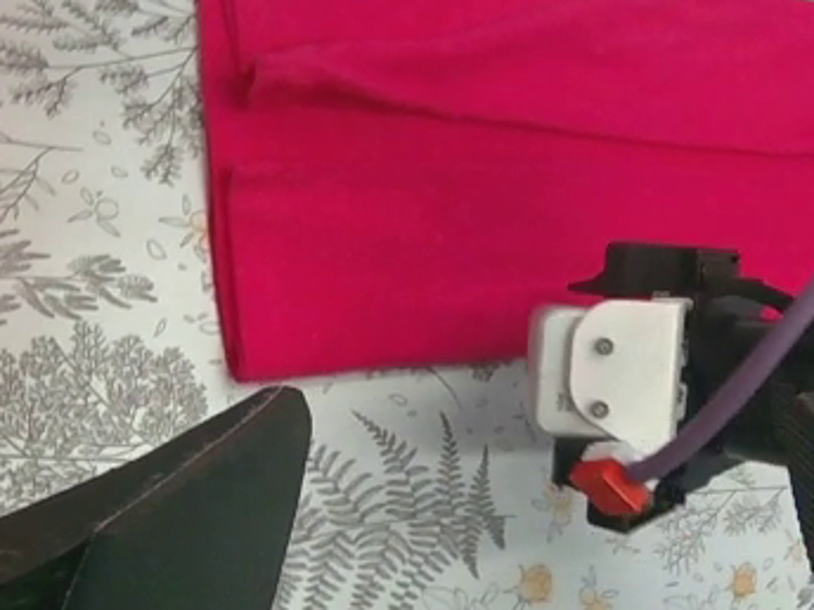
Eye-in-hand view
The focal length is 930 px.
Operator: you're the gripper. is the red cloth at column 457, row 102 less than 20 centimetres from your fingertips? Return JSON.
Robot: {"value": false}
